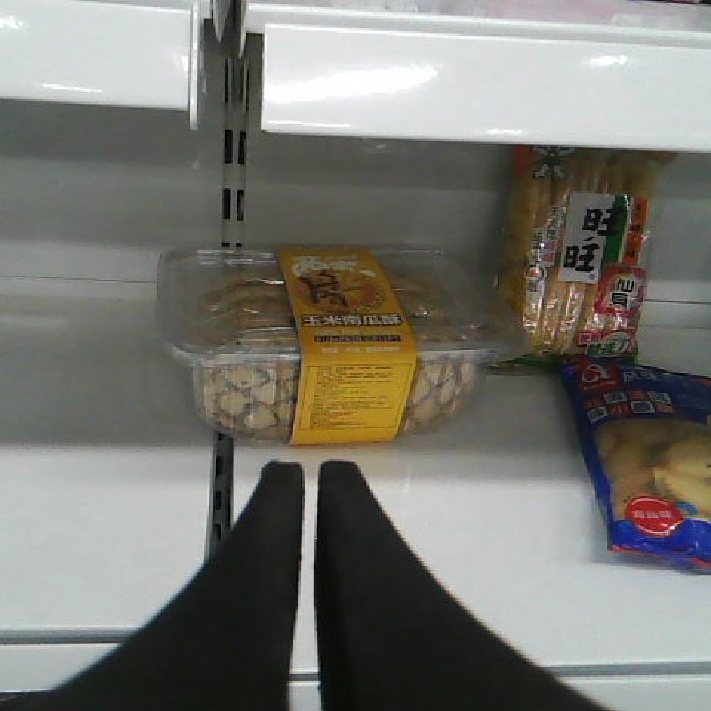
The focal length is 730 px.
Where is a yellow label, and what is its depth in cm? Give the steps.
Location: (354, 336)
Edges: (301, 347), (412, 339)
Apparent size = √((412 - 301)² + (347 - 339)²) = 111 px
Actual size ≈ 7.0 cm
Depth = focal length · actual size / apparent size = 730 · 7.0 / 111 = 46.0 cm
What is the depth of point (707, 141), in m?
0.218
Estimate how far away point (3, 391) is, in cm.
53.1
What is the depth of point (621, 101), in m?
0.213
